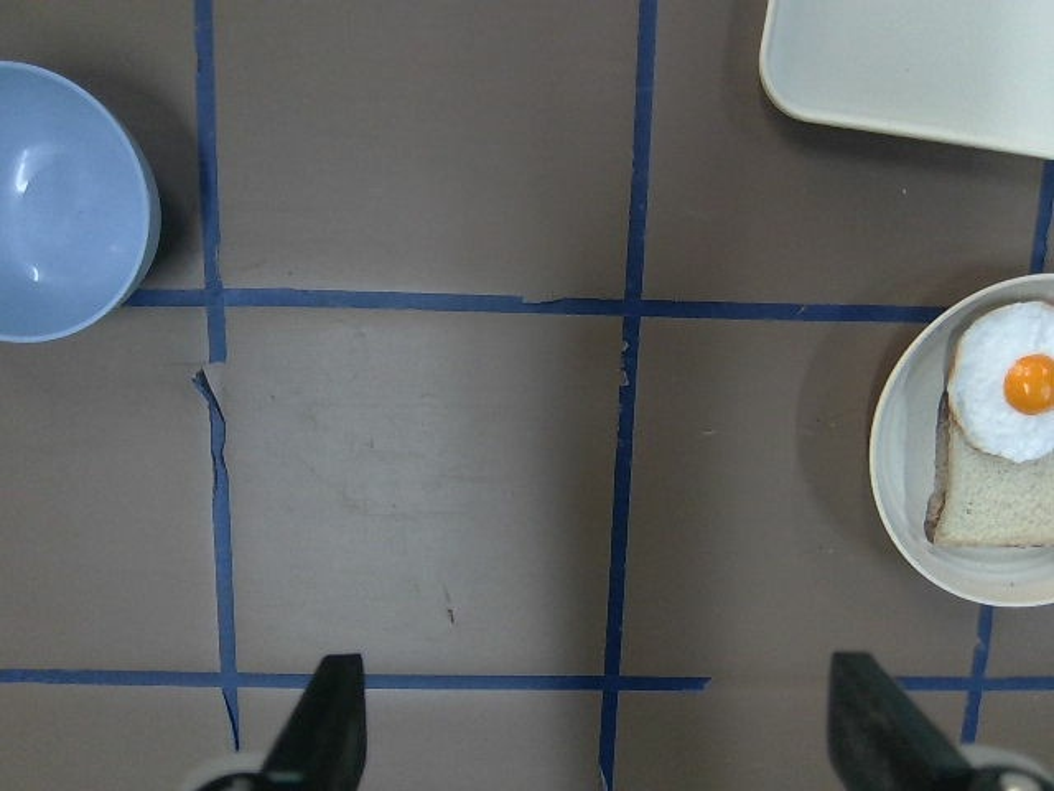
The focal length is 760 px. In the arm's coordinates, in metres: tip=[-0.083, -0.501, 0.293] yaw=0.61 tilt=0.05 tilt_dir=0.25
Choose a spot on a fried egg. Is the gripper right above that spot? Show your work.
Fried egg: pixel (1000, 379)
Spot straight below the gripper: (534, 430)
Offset right in the picture ≈ 0.265 m
Offset up in the picture ≈ 0.026 m
Picture right, in the arm's axes = (cos(yaw), sin(yaw)) = (cos(0.61), sin(0.61)) = (0.820, 0.573)
Picture up, in the arm's axes = (-sin(yaw), cos(yaw)) = (-0.573, 0.820)
Move = offset right × picture right + offset up × picture up = 0.265 × (0.820, 0.573) + 0.026 × (-0.573, 0.820) = (0.202, 0.173) m
New position = tip + move = (-0.083, -0.501) + (0.202, 0.173) = (0.119, -0.328) m
Distance to move = √(0.202² + 0.173²) = 0.266 m
Lined up (within 0.02 m)? 0.266 ≥ 0.02, so no
